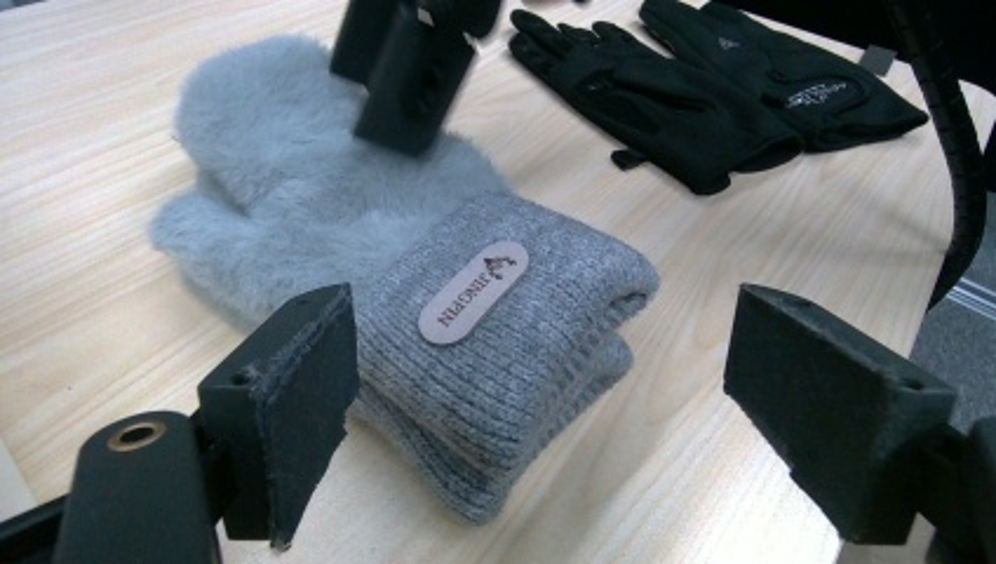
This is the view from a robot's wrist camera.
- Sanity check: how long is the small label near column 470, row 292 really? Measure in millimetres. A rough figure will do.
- approximately 38 mm
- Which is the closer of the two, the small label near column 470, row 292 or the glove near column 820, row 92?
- the small label
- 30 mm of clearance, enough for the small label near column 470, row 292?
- yes
